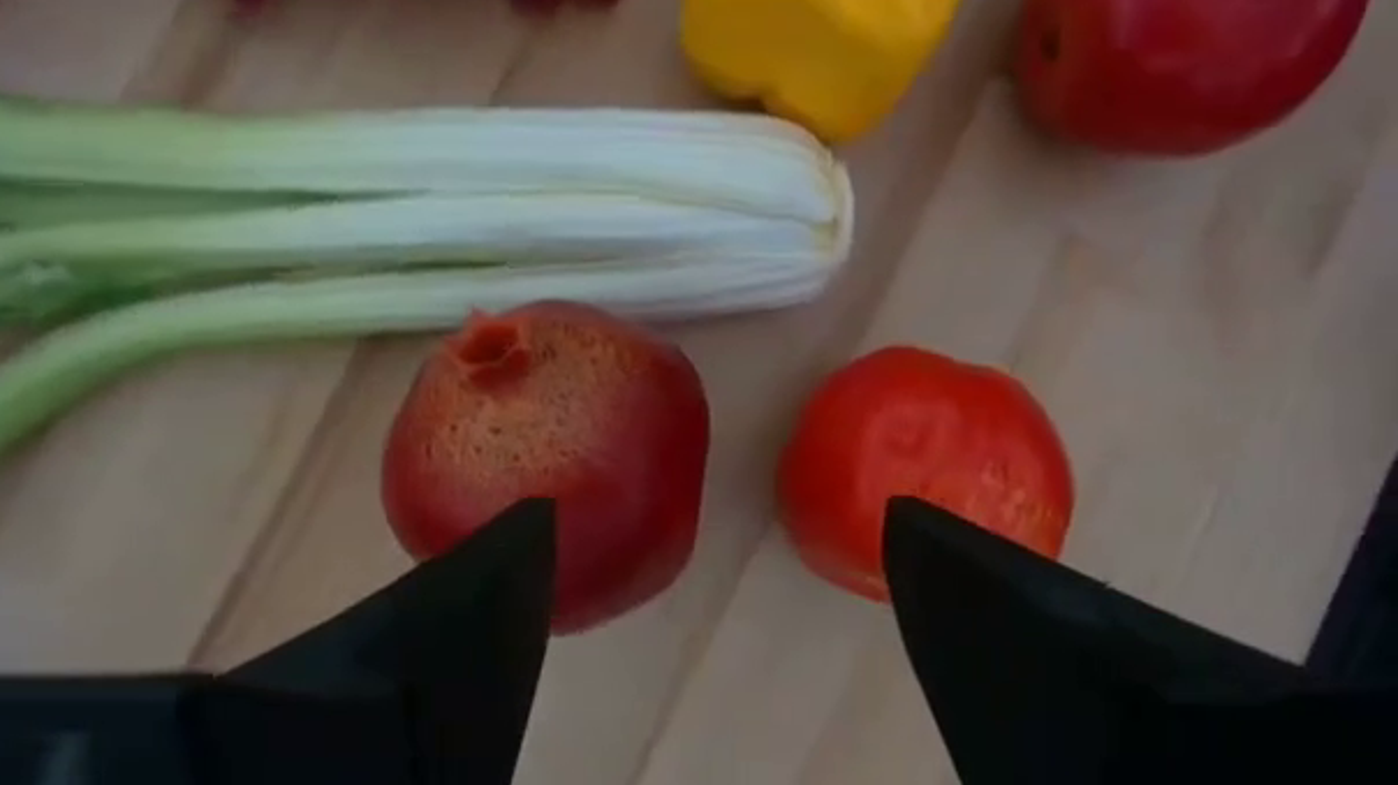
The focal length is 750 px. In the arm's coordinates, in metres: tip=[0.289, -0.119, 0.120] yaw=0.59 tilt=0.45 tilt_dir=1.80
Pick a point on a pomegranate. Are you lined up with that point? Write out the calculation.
Pomegranate: pixel (547, 452)
Going straight down, the gripper lands at: (669, 508)
Offset right in the image ≈ -0.026 m
Offset up in the image ≈ 0.013 m
Image right, in the arm's axes = (cos(yaw), sin(yaw)) = (cos(0.59), sin(0.59)) = (0.831, 0.556)
Image up, in the arm's axes = (-sin(yaw), cos(yaw)) = (-0.556, 0.831)
Move = offset right × image right + offset up × image up = -0.026 × (0.831, 0.556) + 0.013 × (-0.556, 0.831) = (-0.029, -0.004) m
Target = tip + move = (0.289, -0.119) + (-0.029, -0.004) = (0.260, -0.123) m
Distance to move = √((-0.029)² + (-0.004)²) = 0.029 m
Lined up (within 0.02 m)? 0.029 ≥ 0.02, so no
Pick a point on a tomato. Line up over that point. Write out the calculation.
Tomato: pixel (922, 464)
Going straight down, the gripper lands at: (669, 508)
Offset right in the image ≈ 0.062 m
Offset up in the image ≈ 0.009 m
Image right, in the arm's axes = (cos(yaw), sin(yaw)) = (cos(0.59), sin(0.59)) = (0.831, 0.556)
Image up, in the arm's axes = (-sin(yaw), cos(yaw)) = (-0.556, 0.831)
Move = offset right × image right + offset up × image up = 0.062 × (0.831, 0.556) + 0.009 × (-0.556, 0.831) = (0.047, 0.042) m
Target = tip + move = (0.289, -0.119) + (0.047, 0.042) = (0.336, -0.077) m
Distance to move = √(0.047² + 0.042²) = 0.063 m
Lined up to begin with (within 0.02 m)? 0.063 ≥ 0.02, so no
